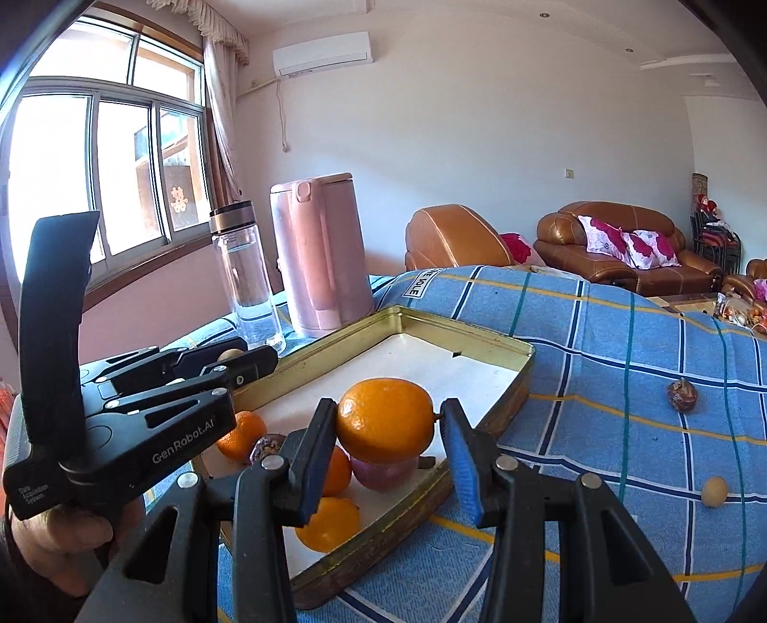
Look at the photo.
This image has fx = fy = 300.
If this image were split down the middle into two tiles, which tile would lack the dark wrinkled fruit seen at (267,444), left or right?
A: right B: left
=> A
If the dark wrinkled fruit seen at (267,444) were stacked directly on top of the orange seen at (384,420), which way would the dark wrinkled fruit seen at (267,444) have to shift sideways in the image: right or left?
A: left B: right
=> B
